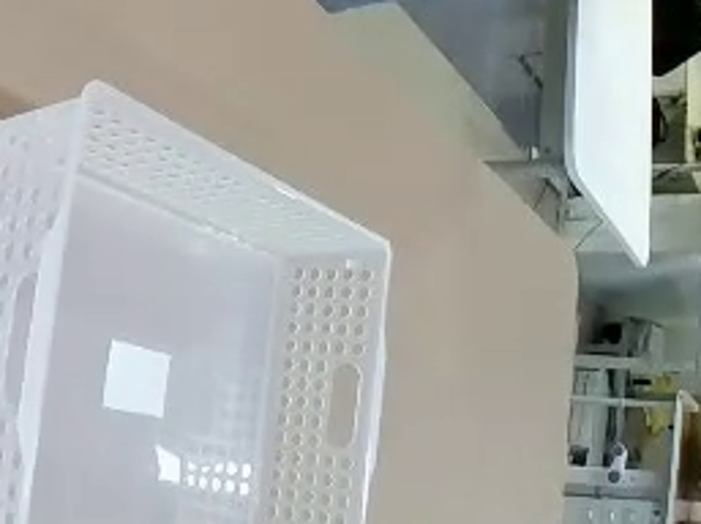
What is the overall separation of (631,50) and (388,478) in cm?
104.5

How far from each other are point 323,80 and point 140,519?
0.331 m

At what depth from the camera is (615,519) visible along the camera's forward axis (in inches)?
111.54

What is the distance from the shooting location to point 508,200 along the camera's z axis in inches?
39.97

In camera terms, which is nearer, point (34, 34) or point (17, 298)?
point (17, 298)

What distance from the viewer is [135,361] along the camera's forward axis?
20.31 inches

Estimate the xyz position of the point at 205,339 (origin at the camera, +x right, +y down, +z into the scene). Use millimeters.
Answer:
(-85, 45, 572)

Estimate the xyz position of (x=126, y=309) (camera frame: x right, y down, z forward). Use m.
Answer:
(-0.118, 0.024, 0.511)

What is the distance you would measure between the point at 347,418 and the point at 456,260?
326 mm

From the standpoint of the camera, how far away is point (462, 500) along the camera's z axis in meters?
0.909

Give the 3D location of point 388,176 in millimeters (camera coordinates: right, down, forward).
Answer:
(30, -67, 772)

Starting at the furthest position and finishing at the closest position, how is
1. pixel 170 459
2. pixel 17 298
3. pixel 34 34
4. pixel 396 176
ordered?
1. pixel 396 176
2. pixel 170 459
3. pixel 34 34
4. pixel 17 298

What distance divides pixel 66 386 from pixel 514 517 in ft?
2.263

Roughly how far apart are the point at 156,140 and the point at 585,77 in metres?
0.981

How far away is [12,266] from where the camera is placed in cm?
38.2

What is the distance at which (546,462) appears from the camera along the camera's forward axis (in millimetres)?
1147

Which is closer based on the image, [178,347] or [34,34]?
[34,34]

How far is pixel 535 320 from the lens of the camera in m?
1.103

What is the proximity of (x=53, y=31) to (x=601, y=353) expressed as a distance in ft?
13.630

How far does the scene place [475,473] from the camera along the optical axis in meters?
0.936

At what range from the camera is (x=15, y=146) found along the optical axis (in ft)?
1.321

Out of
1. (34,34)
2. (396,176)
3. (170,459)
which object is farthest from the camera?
(396,176)
